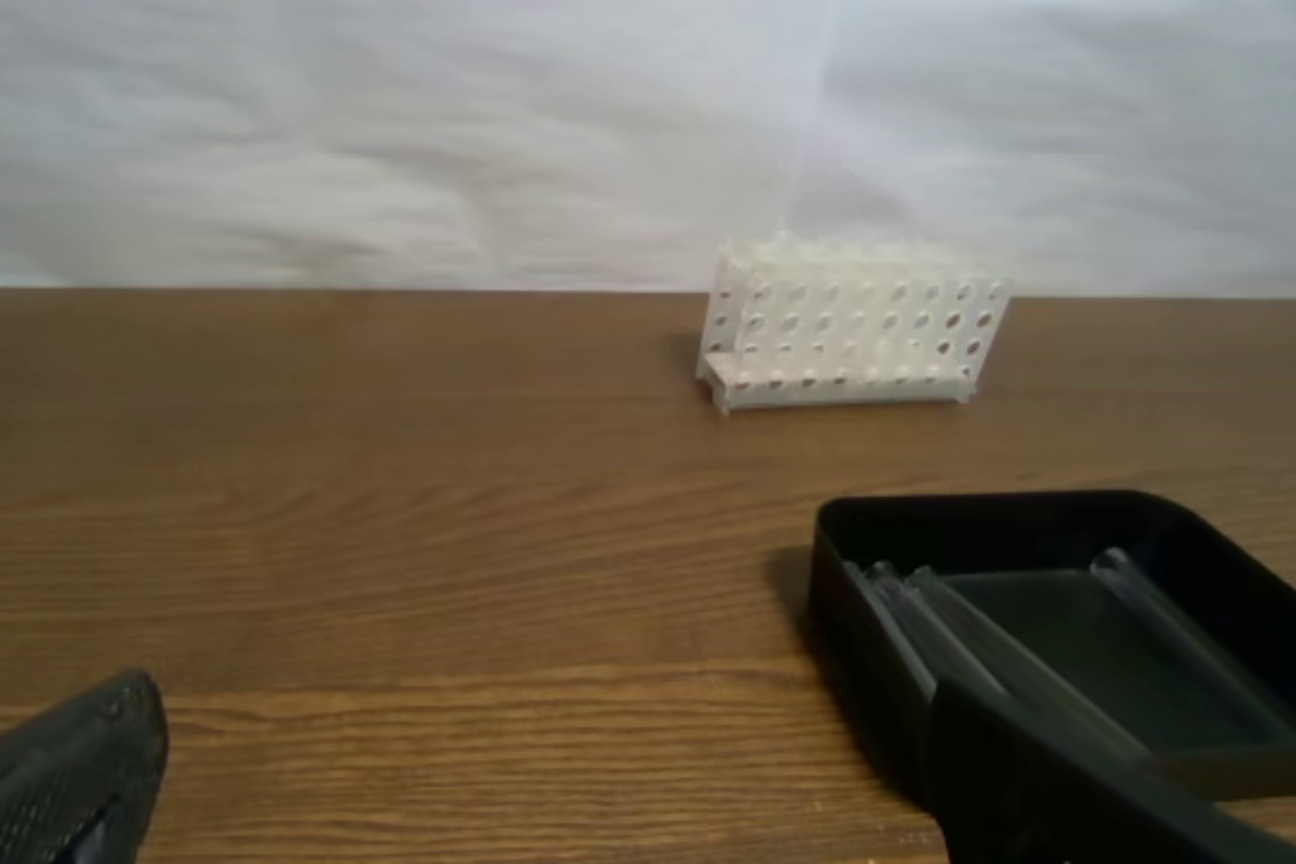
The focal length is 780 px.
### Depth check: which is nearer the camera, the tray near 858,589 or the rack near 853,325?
The tray

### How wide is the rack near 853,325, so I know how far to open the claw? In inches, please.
~3.9 inches

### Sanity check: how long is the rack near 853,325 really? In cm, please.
~17.8 centimeters

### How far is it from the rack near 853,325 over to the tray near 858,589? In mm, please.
~217 millimeters

